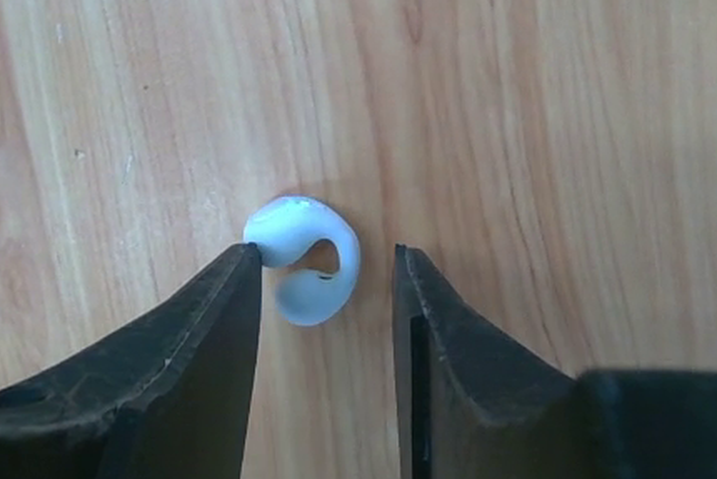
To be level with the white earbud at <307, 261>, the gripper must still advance 0.2 in.
